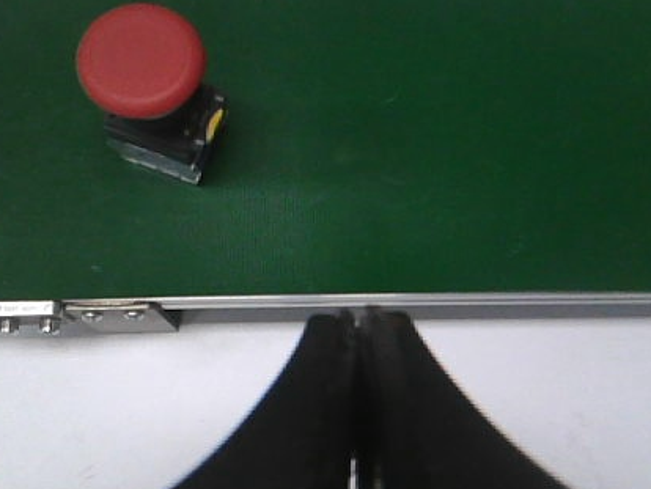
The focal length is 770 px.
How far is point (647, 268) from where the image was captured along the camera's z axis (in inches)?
11.81

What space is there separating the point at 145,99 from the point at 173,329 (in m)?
0.136

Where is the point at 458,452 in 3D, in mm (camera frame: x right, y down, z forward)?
(13, 21, 79)

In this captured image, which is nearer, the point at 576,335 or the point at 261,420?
the point at 261,420

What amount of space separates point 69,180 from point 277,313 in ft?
0.370

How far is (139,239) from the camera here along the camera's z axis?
297 mm

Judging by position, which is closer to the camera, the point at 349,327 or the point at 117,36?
the point at 349,327

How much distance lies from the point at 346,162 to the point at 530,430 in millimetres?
151

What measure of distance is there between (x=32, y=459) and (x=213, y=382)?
8.1 cm

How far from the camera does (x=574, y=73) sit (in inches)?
12.52

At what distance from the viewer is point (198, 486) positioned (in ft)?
0.240

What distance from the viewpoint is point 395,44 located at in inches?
12.55

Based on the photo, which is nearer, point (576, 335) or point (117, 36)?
point (117, 36)

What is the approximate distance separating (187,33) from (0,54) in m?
0.111

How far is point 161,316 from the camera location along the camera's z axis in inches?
12.21

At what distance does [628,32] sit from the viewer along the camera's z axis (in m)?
0.323

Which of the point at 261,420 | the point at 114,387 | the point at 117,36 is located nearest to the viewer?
the point at 261,420

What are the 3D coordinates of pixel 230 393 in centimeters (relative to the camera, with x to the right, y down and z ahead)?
(-4.2, 6.6, 35.3)

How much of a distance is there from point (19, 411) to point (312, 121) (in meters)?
0.179

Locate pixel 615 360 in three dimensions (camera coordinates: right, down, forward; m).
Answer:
(0.136, 0.054, 0.362)

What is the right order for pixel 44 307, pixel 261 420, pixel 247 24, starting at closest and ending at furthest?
pixel 261 420 → pixel 44 307 → pixel 247 24

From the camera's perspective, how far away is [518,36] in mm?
321

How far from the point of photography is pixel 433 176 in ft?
1.006
